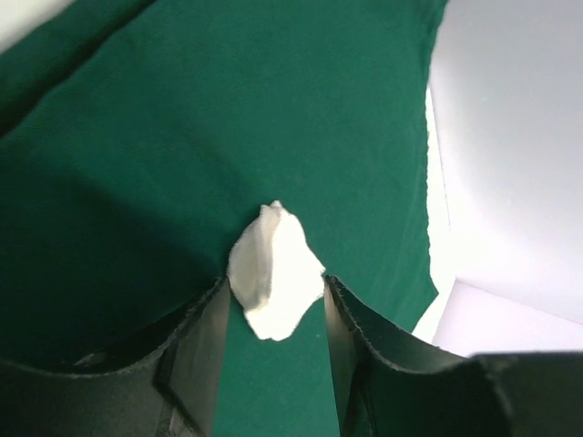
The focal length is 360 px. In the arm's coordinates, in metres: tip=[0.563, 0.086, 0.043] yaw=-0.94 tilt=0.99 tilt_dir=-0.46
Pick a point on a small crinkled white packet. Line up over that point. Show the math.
Small crinkled white packet: at (274, 272)
Going straight down, the gripper lands at: (241, 263)
Gap right in the picture ≈ 0.021 m
Gap up in the picture ≈ -0.015 m
Picture right, in the arm's axes = (cos(yaw), sin(yaw)) = (cos(-0.94), sin(-0.94)) = (0.590, -0.808)
Picture up, in the arm's axes = (-sin(yaw), cos(yaw)) = (0.808, 0.590)
Move = gap right × picture right + gap up × picture up = 0.021 × (0.590, -0.808) + (-0.015) × (0.808, 0.590) = (0.000, -0.026) m
Target = tip + move = (0.563, 0.086) + (0.000, -0.026) = (0.563, 0.060) m
Length of the move = √(0.000² + (-0.026)²) = 0.026 m
Lined up before the move (within 0.02 m)? 0.026 ≥ 0.02, so no
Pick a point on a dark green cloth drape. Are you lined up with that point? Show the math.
Dark green cloth drape: at (160, 117)
Going straight down, the gripper lands at: (241, 263)
Gap right in the picture ≈ -0.028 m
Gap up in the picture ≈ 0.066 m
Picture right, in the arm's axes = (cos(yaw), sin(yaw)) = (cos(-0.94), sin(-0.94)) = (0.590, -0.808)
Picture up, in the arm's axes = (-sin(yaw), cos(yaw)) = (0.808, 0.590)
Move = gap right × picture right + gap up × picture up = -0.028 × (0.590, -0.808) + 0.066 × (0.808, 0.590) = (0.037, 0.062) m
Target = tip + move = (0.563, 0.086) + (0.037, 0.062) = (0.600, 0.148) m
Length of the move = √(0.037² + 0.062²) = 0.072 m
Lined up (within 0.02 m)? 0.072 ≥ 0.02, so no
